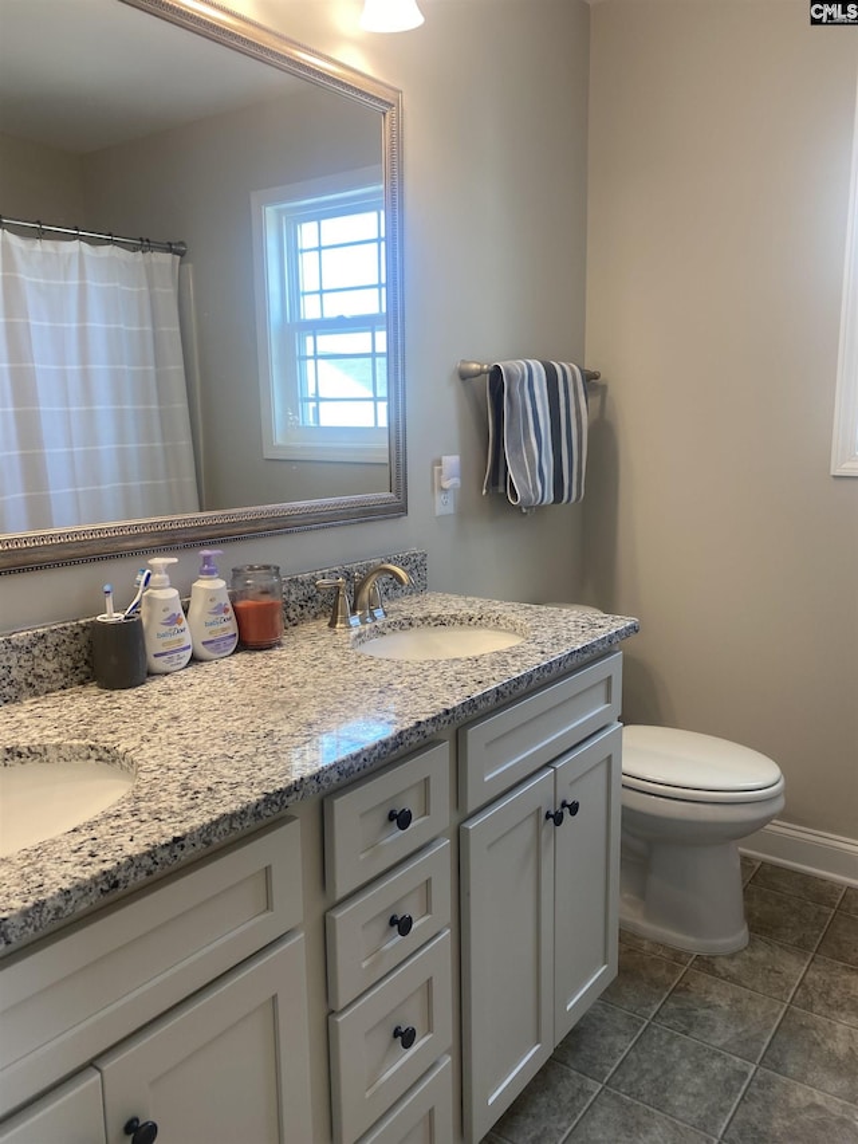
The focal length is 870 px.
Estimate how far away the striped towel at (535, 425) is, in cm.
224.8
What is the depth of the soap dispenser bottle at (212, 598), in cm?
148.4
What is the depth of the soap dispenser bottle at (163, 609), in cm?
139.4
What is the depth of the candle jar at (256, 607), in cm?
156.6
